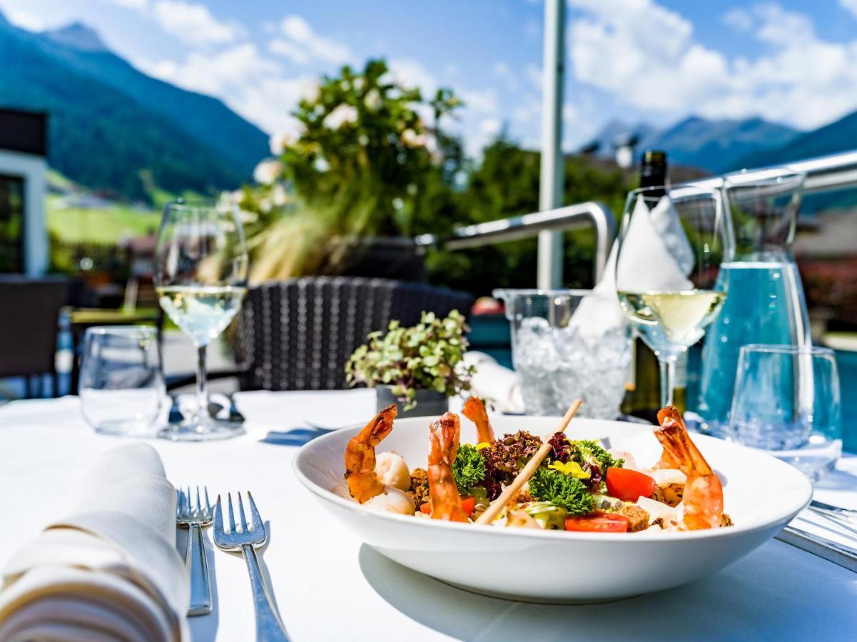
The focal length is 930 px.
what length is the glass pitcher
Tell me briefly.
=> close to 25.1 cm
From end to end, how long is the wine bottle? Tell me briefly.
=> 29.9 cm or so.
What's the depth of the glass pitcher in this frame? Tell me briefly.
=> 86.0 cm.
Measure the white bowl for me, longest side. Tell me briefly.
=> 27.3 cm.
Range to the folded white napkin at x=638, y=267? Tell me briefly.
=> Looks like 81.1 cm.
